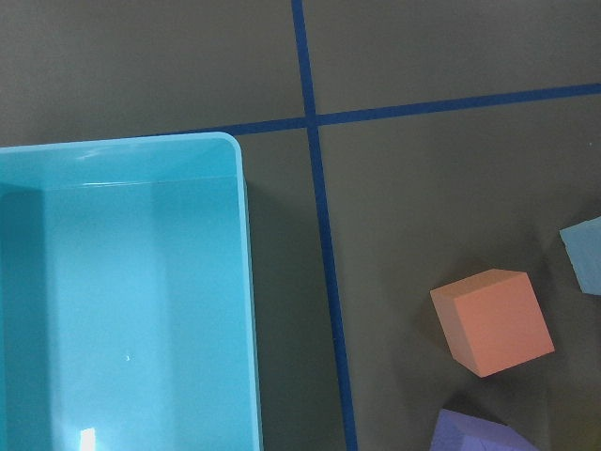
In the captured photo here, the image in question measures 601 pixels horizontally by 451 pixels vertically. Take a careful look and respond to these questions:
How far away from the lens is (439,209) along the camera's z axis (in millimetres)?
390

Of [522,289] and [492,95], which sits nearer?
[522,289]

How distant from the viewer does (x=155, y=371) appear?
37.1 centimetres

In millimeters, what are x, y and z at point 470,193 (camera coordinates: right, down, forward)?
(152, -31, 391)

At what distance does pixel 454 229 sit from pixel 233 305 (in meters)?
0.206

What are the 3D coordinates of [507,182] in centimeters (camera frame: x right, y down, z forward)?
(18.6, -4.0, 39.3)

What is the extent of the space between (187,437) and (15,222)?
9.37 inches

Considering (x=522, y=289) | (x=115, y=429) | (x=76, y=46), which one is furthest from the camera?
(x=76, y=46)

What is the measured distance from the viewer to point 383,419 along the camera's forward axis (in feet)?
1.231

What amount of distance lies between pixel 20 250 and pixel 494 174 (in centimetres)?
42.4

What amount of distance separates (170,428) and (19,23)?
15.25 inches

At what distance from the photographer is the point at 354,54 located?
1.306 ft

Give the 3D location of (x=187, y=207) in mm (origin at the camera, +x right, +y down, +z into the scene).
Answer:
(-99, -18, 383)

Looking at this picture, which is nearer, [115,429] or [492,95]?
[115,429]

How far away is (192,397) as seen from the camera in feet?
1.214

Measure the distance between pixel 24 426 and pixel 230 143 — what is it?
301 millimetres

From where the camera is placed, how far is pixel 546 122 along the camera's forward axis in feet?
1.303

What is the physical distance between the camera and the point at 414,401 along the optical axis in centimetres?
37.6

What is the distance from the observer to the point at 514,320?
1.066 ft

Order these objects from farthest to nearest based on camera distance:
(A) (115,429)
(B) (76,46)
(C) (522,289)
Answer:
(B) (76,46), (A) (115,429), (C) (522,289)

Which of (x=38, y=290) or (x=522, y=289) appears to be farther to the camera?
(x=38, y=290)

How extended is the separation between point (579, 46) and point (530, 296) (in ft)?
0.817

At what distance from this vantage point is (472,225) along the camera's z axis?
1.277 feet
